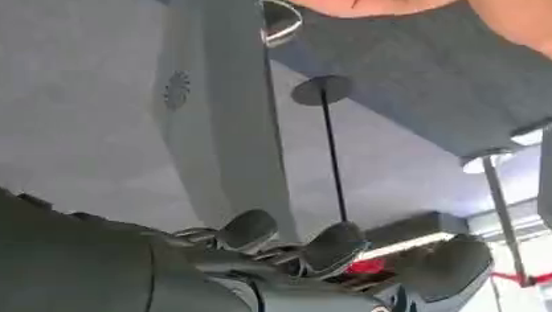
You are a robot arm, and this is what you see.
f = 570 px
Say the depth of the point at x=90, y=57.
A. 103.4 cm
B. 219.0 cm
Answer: B
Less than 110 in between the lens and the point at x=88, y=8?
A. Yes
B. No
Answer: A
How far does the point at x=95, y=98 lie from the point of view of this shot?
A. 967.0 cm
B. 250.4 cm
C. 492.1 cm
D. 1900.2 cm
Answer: B
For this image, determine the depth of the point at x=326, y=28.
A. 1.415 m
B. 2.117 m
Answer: B
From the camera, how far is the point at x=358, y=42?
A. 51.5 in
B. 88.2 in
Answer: B
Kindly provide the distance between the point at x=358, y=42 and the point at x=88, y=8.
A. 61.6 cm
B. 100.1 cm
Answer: B
